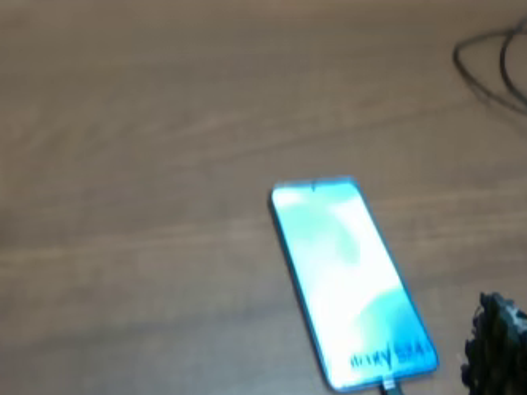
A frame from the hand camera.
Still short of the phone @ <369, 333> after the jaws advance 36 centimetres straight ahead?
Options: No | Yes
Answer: No
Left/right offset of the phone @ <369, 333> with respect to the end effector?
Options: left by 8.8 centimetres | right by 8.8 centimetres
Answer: right by 8.8 centimetres
